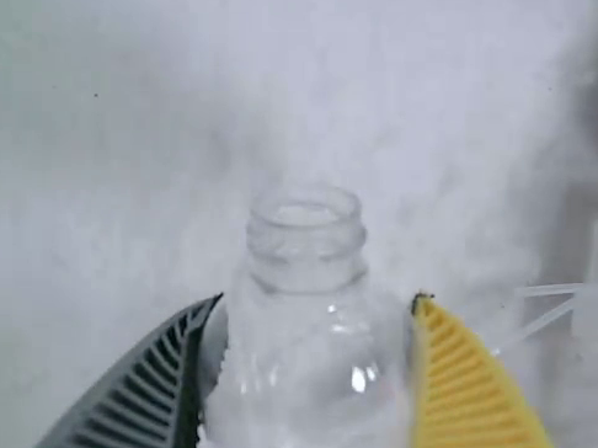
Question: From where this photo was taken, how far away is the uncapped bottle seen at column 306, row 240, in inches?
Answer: 6.3 inches.

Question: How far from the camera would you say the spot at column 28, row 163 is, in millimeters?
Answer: 162 millimeters.

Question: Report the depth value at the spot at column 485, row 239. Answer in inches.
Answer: 7.0 inches.

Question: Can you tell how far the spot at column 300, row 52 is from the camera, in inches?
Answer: 6.4 inches.

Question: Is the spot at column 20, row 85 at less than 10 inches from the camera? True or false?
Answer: True.

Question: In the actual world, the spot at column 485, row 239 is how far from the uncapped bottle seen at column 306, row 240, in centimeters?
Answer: 5.8 centimeters.

